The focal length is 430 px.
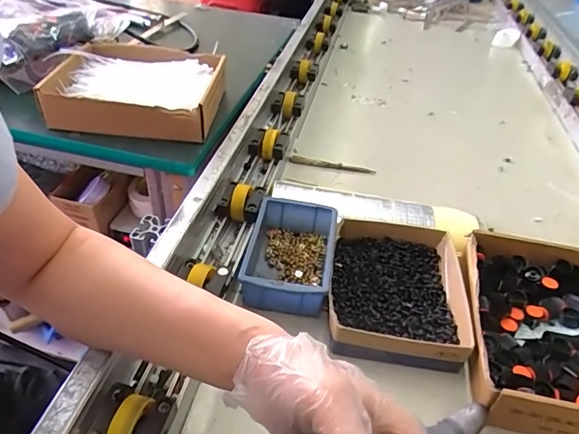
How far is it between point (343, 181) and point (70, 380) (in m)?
0.496

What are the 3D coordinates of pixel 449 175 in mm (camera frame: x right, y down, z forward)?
(399, -103, 1082)

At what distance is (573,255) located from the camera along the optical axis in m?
0.508

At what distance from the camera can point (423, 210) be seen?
582mm

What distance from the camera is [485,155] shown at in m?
1.031

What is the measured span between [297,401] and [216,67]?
0.568 metres

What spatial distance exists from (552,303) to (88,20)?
77.7 centimetres

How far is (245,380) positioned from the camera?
0.797 feet

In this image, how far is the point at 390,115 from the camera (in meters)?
0.956

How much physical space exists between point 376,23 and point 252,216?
99.8 centimetres

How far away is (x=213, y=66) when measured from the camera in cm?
65.9

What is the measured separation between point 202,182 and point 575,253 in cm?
44.5

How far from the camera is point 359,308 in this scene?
0.454 meters

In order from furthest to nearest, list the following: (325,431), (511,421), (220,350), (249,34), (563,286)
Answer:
(249,34) > (563,286) > (511,421) > (220,350) > (325,431)

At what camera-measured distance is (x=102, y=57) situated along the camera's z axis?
632mm

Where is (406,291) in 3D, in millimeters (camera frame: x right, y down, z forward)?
(131, 84, 487)

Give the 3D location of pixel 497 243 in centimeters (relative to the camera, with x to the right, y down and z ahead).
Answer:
(24.8, 3.2, 51.6)

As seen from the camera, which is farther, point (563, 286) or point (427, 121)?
point (427, 121)

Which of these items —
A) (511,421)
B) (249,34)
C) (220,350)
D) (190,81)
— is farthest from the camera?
(249,34)

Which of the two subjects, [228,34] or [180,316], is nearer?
[180,316]

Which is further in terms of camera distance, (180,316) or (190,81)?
(190,81)

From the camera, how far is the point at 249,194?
0.542 metres

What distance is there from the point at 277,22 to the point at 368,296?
0.799 meters
